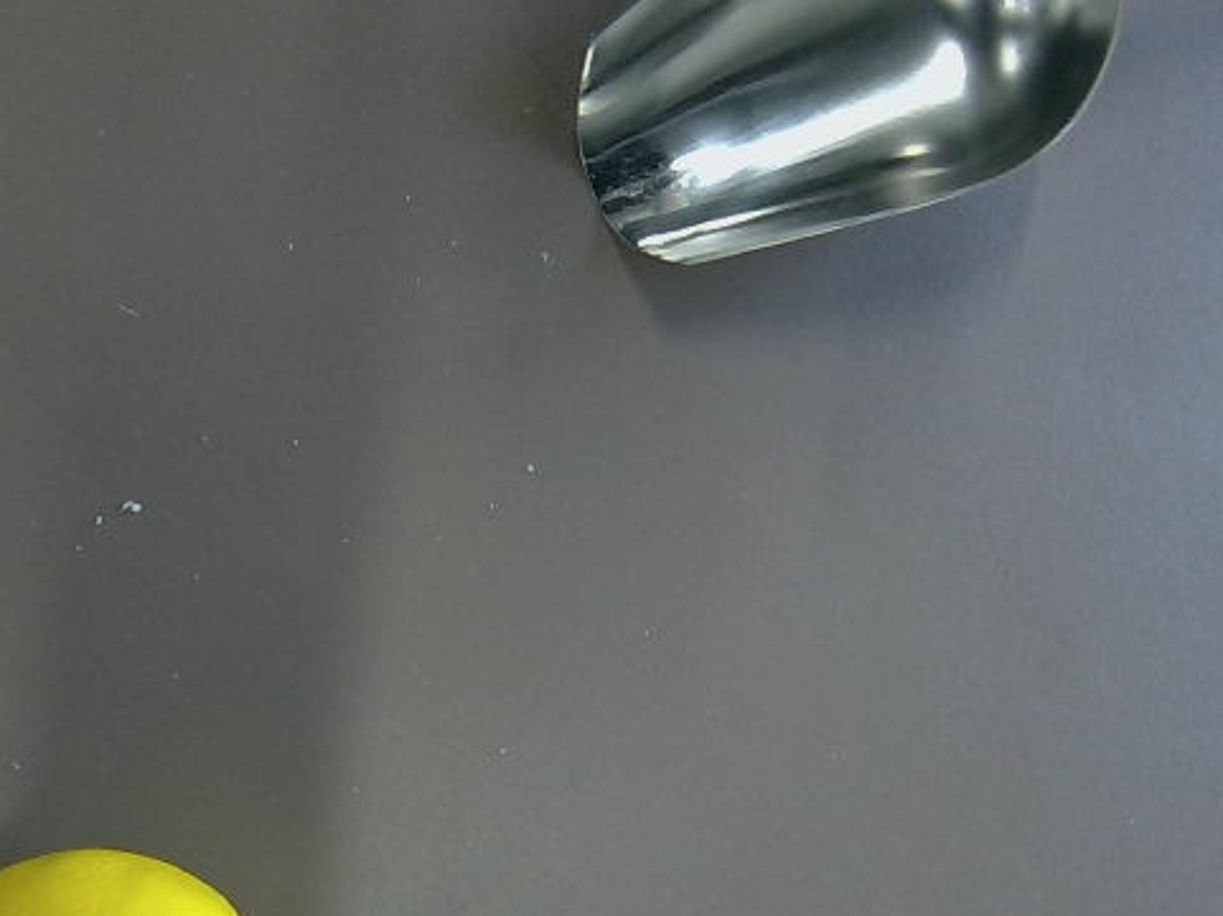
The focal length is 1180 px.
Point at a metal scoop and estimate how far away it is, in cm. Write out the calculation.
Position in the image: (764, 110)
Edge pixels: (578, 117), (1074, 117)
Size in the image = 1074 - 578 = 496 px
Physical size ~ 13.6 cm
Depth = focal length * physical size / size in the image = 1180 * 13.6 / 496 = 32.4 cm
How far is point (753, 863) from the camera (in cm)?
37.0
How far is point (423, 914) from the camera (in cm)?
36.7
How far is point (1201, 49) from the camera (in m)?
0.358
